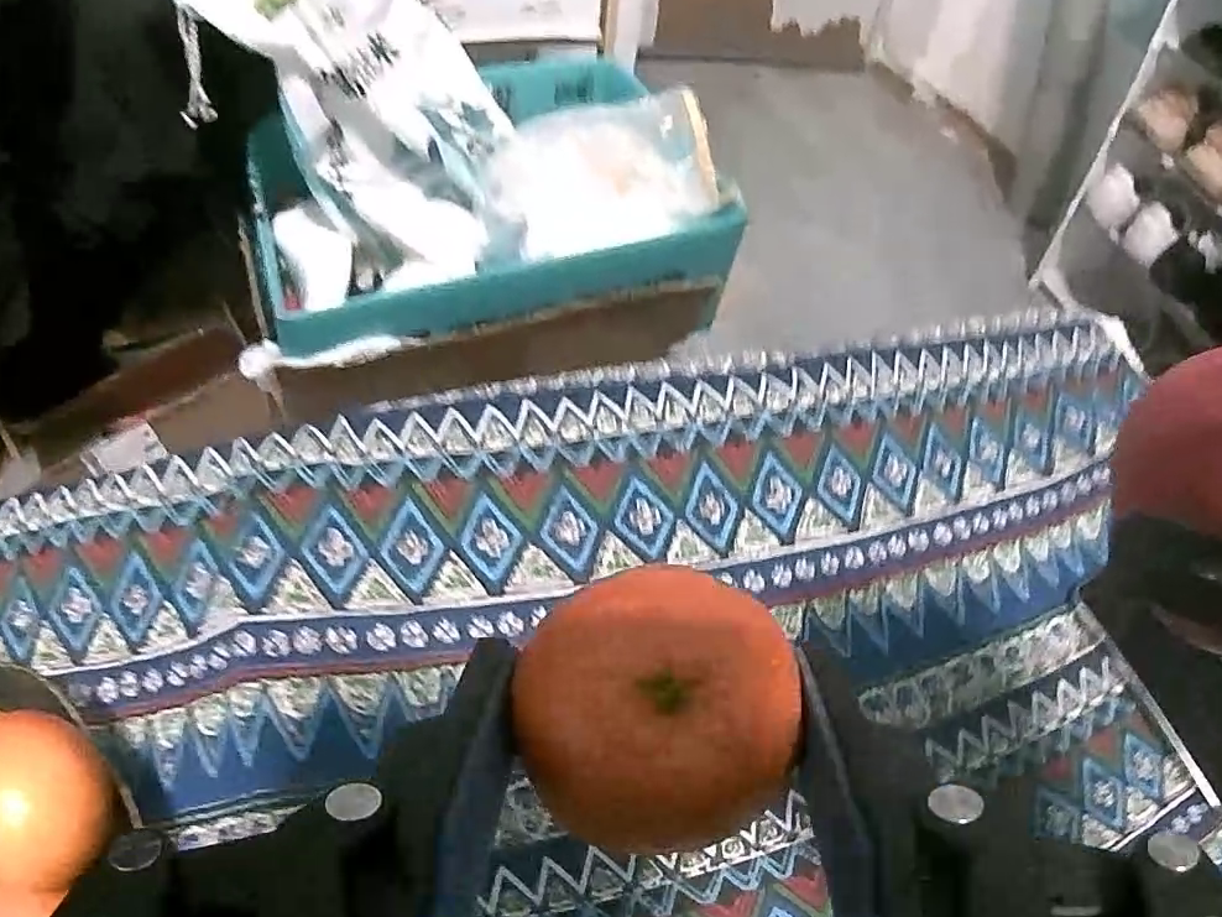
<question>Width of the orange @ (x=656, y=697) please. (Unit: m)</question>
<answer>Looks like 0.041 meters.</answer>
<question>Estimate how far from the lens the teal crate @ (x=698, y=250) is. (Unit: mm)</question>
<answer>It's roughly 546 millimeters from the lens.</answer>
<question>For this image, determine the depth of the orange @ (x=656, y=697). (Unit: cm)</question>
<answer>I'd say 9.7 centimeters.</answer>
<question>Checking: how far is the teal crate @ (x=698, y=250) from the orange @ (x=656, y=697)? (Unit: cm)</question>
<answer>That's roughly 48.9 centimeters.</answer>
